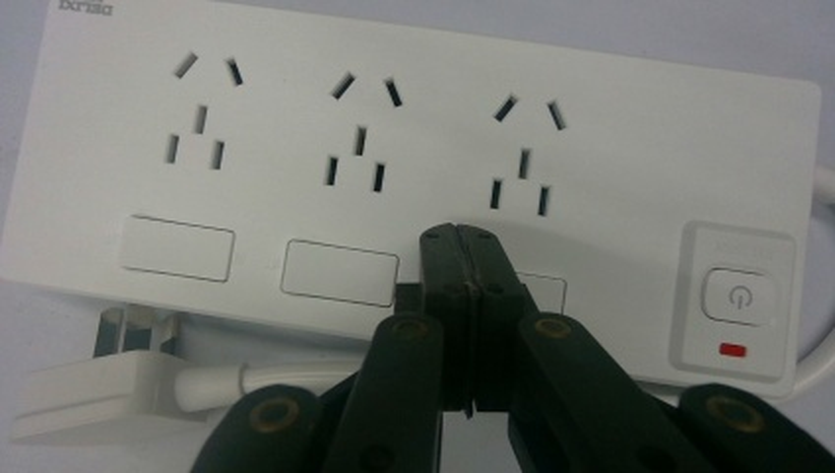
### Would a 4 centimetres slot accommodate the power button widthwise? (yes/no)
yes

